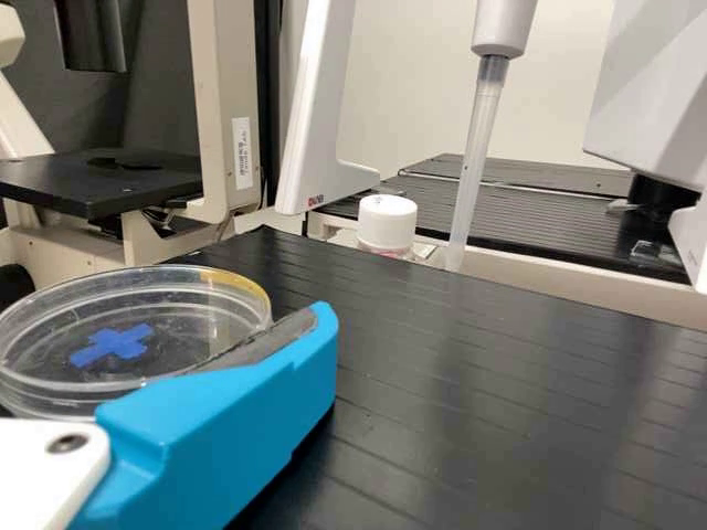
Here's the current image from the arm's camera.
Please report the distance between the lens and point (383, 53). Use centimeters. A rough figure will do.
148 centimeters
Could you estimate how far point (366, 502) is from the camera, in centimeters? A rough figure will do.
13 centimeters
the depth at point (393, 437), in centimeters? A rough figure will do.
15 centimeters
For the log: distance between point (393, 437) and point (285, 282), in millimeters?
146 millimeters
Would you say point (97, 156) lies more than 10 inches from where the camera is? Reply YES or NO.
YES
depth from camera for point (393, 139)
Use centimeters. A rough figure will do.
155 centimeters
